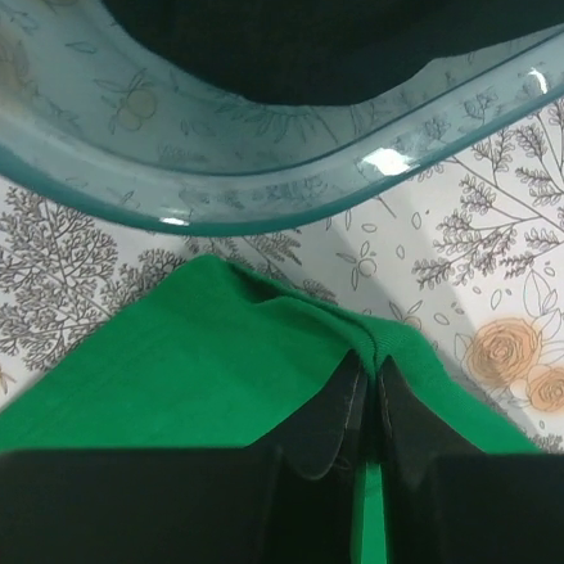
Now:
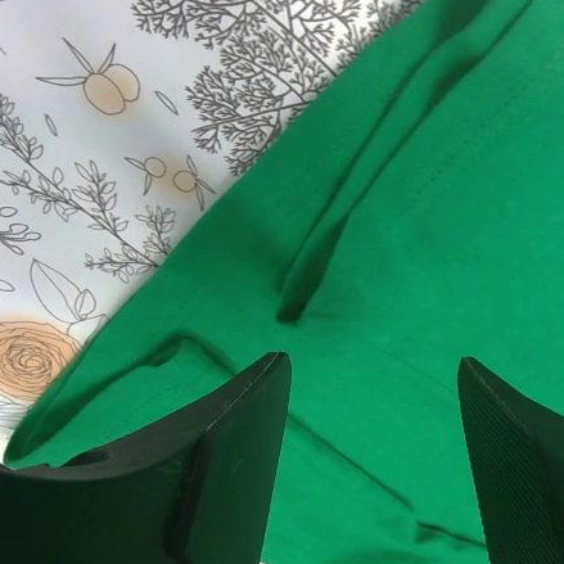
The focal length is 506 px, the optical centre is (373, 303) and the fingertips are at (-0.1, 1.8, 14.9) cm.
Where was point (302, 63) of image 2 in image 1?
[75, 301]
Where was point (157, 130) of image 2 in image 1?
out of view
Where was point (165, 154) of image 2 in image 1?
out of view
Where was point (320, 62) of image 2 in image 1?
[89, 301]
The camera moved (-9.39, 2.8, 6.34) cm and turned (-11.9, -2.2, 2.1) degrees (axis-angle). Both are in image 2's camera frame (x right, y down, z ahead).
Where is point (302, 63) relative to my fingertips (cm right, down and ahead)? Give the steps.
In image 1: (75, 301)
Lens distortion: small
Without the rotation = (75, 301) rotated by (11.9, 2.2, -2.1) degrees = (93, 206)
Disparity in x = 93 - 302 = -209 px
Pixels from centre = 93 - 373 = -280 px
Depth = (focal length * move right - pixels from centre * move ahead) / disparity = (506 * (-9.39) - (-280) * 6.34) / (-209) = (-4751.34 - (-1775.2)) / (-209) = -2976.14 / (-209) = 14.2 cm
Right of the camera = (x - centre x) * depth / focal length = (302 - 373) * 14.2 / 506 = -2.0 cm
Down from the camera = (y - centre y) * depth / focal length = (63 - 303) * 14.2 / 506 = -6.7 cm
From the fingertips = (right, down, depth) - fingertips = (-2.0, -6.7, 14.2) - (-0.1, 1.8, 14.9) = (-1.9, -8.5, -0.7) cm
Would the fingertips close on that exact spot? no
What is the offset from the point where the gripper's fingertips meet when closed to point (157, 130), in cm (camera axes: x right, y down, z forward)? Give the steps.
In image 1: out of view, so can't triangulate
Depth ~ 14.3 cm
Right of the camera = (x - centre x) * depth / focal length = (157 - 373) * 14.3 / 506 = -6.1 cm
Down from the camera = (y - centre y) * depth / focal length = (130 - 303) * 14.3 / 506 = -4.9 cm
From the fingertips = (right, down, depth) - fingertips = (-6.1, -4.9, 14.3) - (-0.1, 1.8, 14.9) = (-6.0, -6.7, -0.6) cm
Would the fingertips close on that exact spot? no
